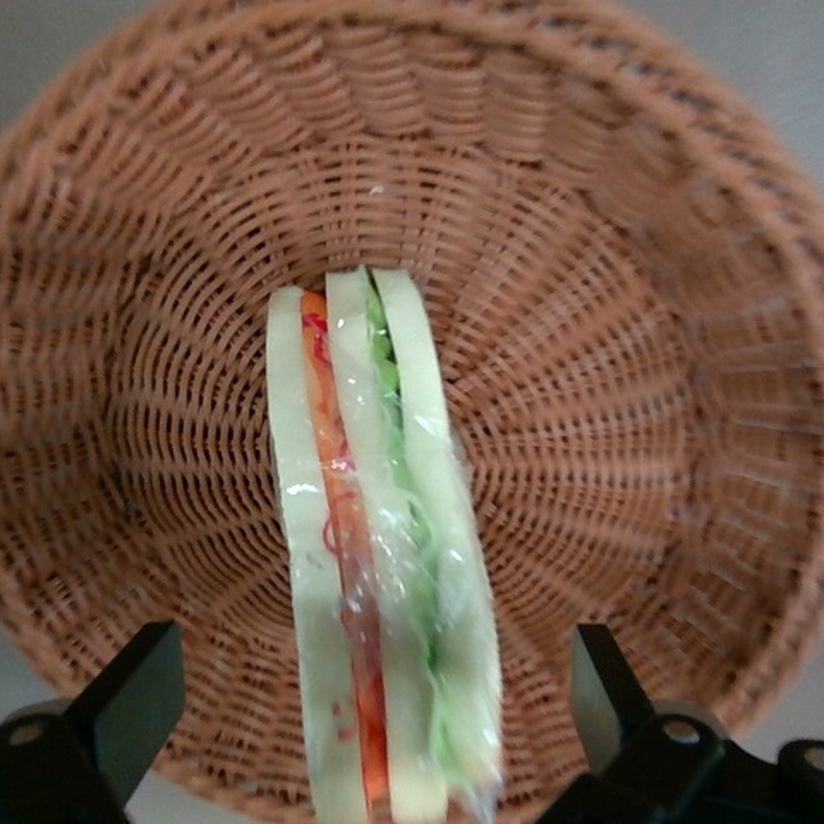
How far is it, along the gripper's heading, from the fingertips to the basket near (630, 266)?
about 0.07 metres
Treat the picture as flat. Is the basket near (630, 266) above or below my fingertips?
above
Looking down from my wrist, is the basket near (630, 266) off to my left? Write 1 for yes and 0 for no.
0
